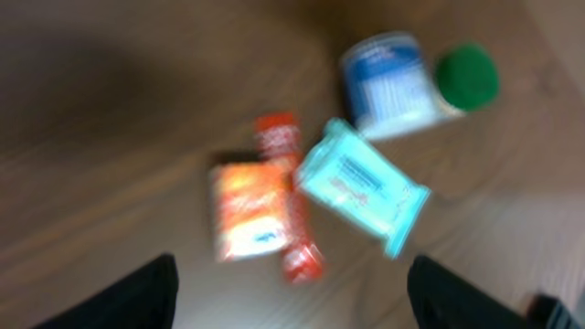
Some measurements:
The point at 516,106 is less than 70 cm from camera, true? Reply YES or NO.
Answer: YES
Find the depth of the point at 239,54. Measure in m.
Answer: Depth: 0.296 m.
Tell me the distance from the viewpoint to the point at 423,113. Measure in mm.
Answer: Approximately 268 mm.
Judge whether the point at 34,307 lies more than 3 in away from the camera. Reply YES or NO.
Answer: YES
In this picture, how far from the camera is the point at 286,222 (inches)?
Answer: The point at 286,222 sits about 9.9 in away.
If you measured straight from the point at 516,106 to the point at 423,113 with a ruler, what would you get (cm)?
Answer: Somewhere around 28.1 cm.
